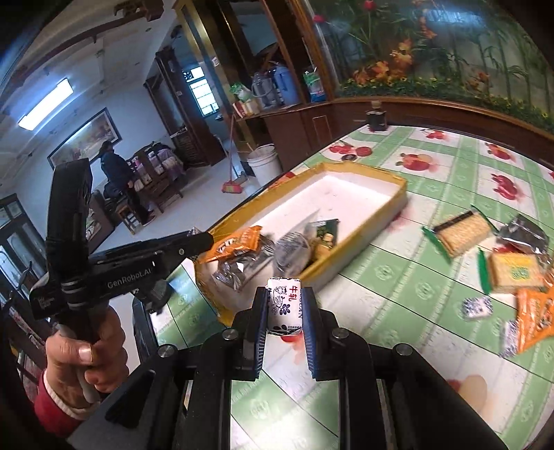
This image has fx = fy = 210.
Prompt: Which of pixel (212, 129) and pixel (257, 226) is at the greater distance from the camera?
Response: Pixel (212, 129).

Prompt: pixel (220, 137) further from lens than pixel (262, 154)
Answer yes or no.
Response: Yes.

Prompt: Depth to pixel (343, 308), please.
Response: About 0.21 m.

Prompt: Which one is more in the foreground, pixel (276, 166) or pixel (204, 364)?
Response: Pixel (204, 364).

